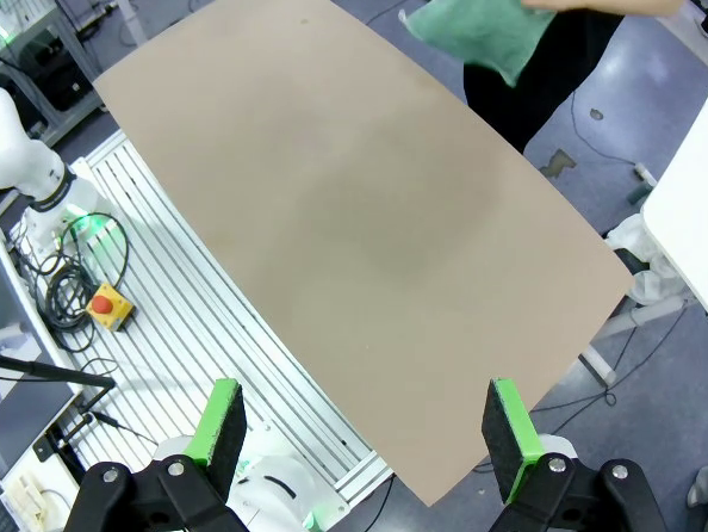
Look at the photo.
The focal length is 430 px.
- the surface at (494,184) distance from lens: 0.81 metres
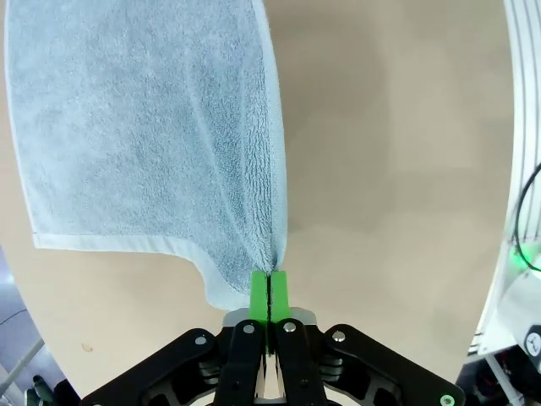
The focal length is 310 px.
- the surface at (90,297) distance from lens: 0.31 metres
